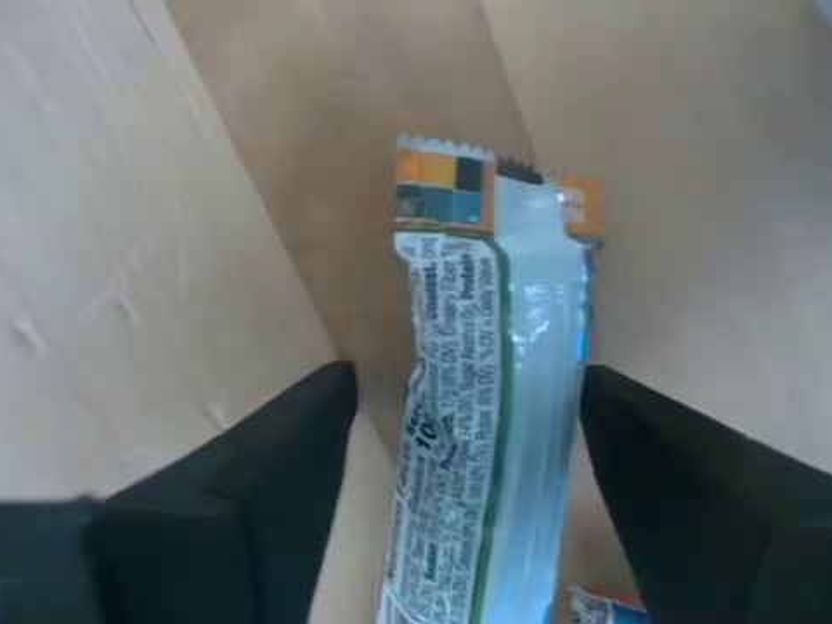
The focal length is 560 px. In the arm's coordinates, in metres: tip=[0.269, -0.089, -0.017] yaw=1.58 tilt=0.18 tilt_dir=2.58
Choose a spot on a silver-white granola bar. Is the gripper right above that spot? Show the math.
Silver-white granola bar: at (489, 349)
Spot straight below the gripper: (463, 407)
Offset right in the image ~ -0.002 m
Offset up in the image ~ 0.019 m
Image right, in the arm's axes = (cos(yaw), sin(yaw)) = (cos(1.58), sin(1.58)) = (-0.009, 1.000)
Image up, in the arm's axes = (-sin(yaw), cos(yaw)) = (-1.000, -0.009)
Move = offset right * image right + offset up * image up = -0.002 * (-0.009, 1.000) + 0.019 * (-1.000, -0.009) = (-0.019, -0.002) m
New position = tip + move = (0.269, -0.089) + (-0.019, -0.002) = (0.250, -0.091) m
Length of the move = sqrt((-0.019)**2 + (-0.002)**2) = 0.019 m
Lined up (within 0.02 m)? 0.019 < 0.02, so yes
